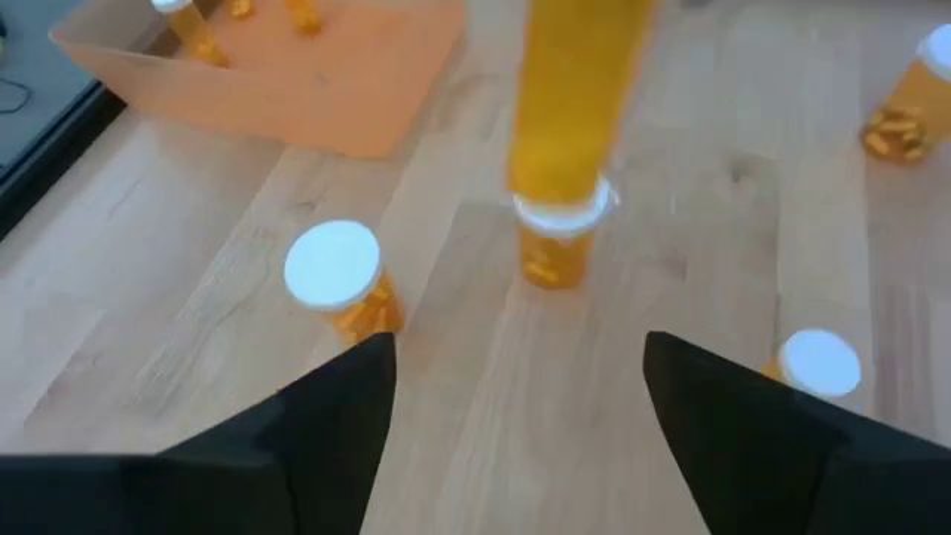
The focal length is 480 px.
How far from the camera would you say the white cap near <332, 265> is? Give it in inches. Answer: 8.5
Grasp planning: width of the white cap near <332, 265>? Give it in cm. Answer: 4.4
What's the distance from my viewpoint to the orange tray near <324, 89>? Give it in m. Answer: 0.282
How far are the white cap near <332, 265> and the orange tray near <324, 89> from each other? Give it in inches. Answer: 5.0
